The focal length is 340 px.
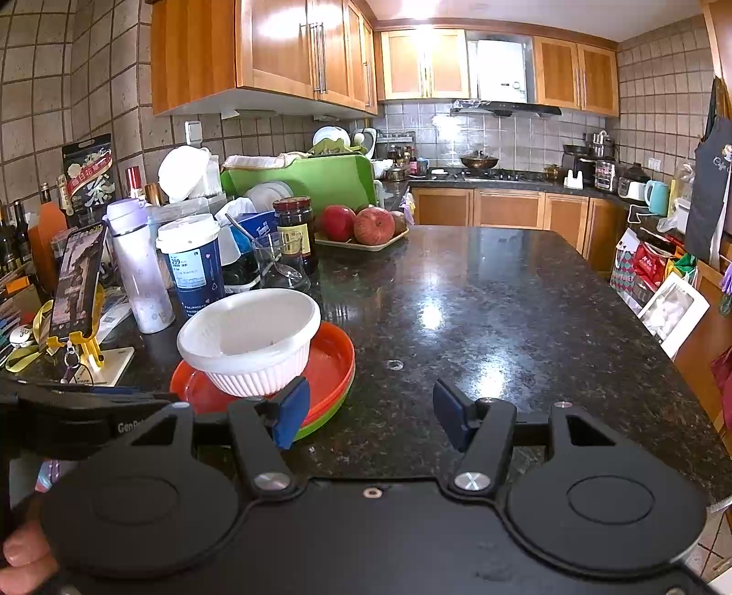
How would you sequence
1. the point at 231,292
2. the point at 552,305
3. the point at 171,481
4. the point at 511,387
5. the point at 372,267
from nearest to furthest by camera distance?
the point at 171,481, the point at 511,387, the point at 552,305, the point at 231,292, the point at 372,267

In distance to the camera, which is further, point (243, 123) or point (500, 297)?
point (243, 123)

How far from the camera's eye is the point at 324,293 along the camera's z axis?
533 millimetres

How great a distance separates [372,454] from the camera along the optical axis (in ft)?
0.871

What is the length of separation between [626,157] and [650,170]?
44.3 centimetres

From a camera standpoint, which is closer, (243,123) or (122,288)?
(122,288)

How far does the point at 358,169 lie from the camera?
78.9cm

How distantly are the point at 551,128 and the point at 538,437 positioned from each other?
3.546 m

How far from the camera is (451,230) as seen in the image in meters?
0.804

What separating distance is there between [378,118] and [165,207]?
9.811 ft

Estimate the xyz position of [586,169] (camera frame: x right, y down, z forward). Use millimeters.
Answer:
(1861, -1182, 2454)

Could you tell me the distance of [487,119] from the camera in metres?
2.810

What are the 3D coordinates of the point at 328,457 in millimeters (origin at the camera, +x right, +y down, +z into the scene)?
(-40, 130, 264)

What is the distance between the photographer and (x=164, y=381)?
1.140 feet

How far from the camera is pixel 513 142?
286.7 centimetres

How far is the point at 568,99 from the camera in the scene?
7.489ft

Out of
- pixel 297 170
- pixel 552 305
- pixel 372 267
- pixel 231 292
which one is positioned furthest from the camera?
pixel 297 170

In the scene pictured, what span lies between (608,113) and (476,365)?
3.287m

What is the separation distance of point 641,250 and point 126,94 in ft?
9.461

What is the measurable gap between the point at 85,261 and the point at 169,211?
0.758 feet

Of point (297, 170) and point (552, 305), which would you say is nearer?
point (552, 305)

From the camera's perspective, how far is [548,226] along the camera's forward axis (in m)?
2.611

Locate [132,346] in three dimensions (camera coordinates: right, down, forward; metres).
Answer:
(-0.365, 0.067, 0.414)
